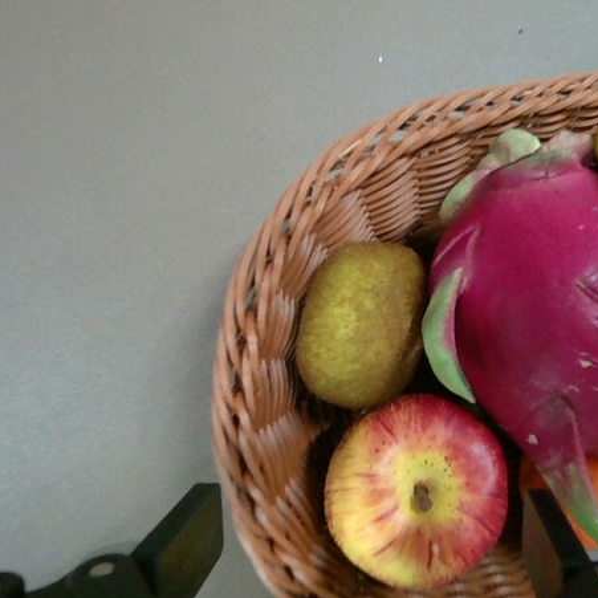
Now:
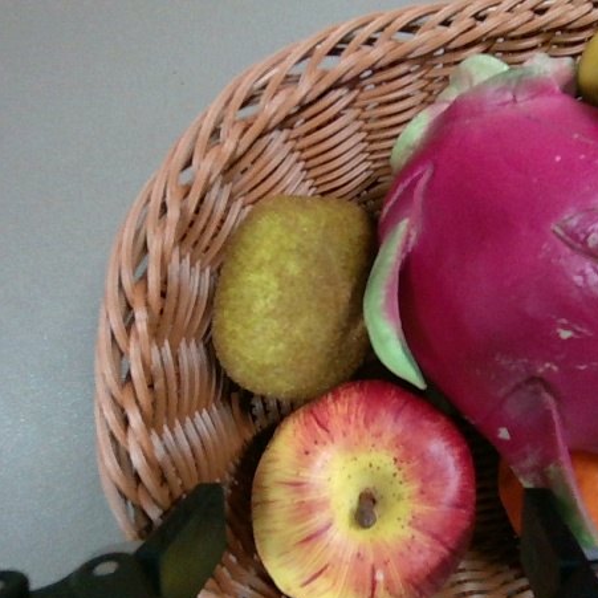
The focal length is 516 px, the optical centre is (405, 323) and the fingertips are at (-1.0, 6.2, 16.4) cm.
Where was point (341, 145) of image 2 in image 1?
[398, 198]
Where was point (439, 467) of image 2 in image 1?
[480, 464]
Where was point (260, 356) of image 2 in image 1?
[339, 373]
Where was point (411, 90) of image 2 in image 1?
[458, 156]
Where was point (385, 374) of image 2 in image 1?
[436, 389]
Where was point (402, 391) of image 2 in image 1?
[450, 403]
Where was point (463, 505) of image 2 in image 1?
[499, 495]
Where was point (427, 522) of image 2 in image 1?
[471, 508]
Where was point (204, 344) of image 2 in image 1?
[286, 361]
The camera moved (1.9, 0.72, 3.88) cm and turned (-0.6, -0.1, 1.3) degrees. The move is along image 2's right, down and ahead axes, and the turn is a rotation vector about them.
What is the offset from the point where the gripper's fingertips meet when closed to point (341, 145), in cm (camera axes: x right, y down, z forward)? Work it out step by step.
Same point in image 1: (398, 198)
Lens distortion: small
Without the rotation = (398, 198) rotated by (0.6, 0.1, -1.3) degrees = (396, 192)
Parallax in x = 396 - 341 = 55 px
Pixels from centre = 396 - 405 = -9 px
Depth = (focal length · move right - pixels from centre · move ahead) / parallax = (516 · 1.9 - (-9) · 3.88) / 55 = (980.4 - (-34.92)) / 55 = 1015.32 / 55 = 18.5 cm
Right of the camera = (x - centre x) · depth / focal length = (341 - 405) · 18.5 / 516 = -2.3 cm
Down from the camera = (y - centre y) · depth / focal length = (145 - 323) · 18.5 / 516 = -6.4 cm
Offset = (right, down, depth) - fingertips = (-2.3, -6.4, 18.5) - (-1.0, 6.2, 16.4) = (-1.3, -12.6, 2.1) cm
Would closing now pinch that exact spot? no
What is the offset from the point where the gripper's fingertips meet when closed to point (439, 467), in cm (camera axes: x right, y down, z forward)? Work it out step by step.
Same point in image 1: (480, 464)
Lens distortion: small
Without the rotation = (480, 464) rotated by (0.6, 0.1, -1.3) degrees = (484, 457)
Parallax in x = 484 - 439 = 45 px
Pixels from centre = 484 - 405 = 79 px
Depth = (focal length · move right - pixels from centre · move ahead) / parallax = (516 · 1.9 - 79 · 3.88) / 45 = (980.4 - 306.52) / 45 = 673.88 / 45 = 15.0 cm
Right of the camera = (x - centre x) · depth / focal length = (439 - 405) · 15.0 / 516 = 1.0 cm
Down from the camera = (y - centre y) · depth / focal length = (467 - 323) · 15.0 / 516 = 4.2 cm
Offset = (right, down, depth) - fingertips = (1.0, 4.2, 15.0) - (-1.0, 6.2, 16.4) = (2.0, -2.0, -1.4) cm
Would closing now pinch that exact spot? no
